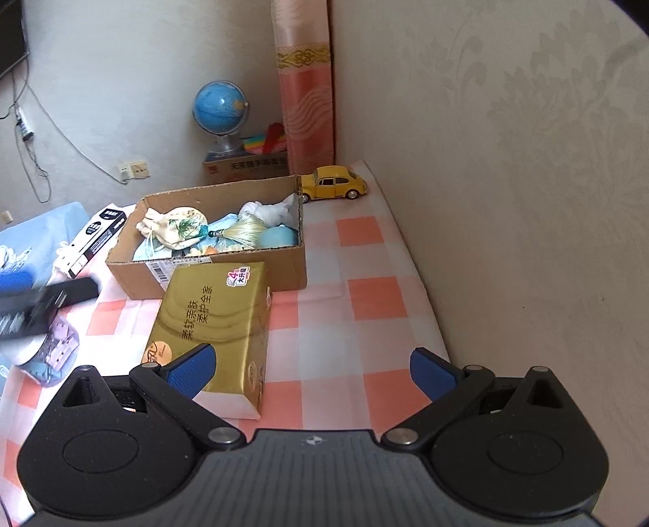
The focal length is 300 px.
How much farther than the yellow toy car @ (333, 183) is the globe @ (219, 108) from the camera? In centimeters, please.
Approximately 47.2 centimeters.
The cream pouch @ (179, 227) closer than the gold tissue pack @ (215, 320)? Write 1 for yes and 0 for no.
0
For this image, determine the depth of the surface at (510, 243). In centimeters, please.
Approximately 17.3 centimeters.
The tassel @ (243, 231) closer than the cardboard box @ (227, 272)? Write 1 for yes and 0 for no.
0
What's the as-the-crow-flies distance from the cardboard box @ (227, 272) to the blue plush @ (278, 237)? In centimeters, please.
Approximately 7.0 centimeters.
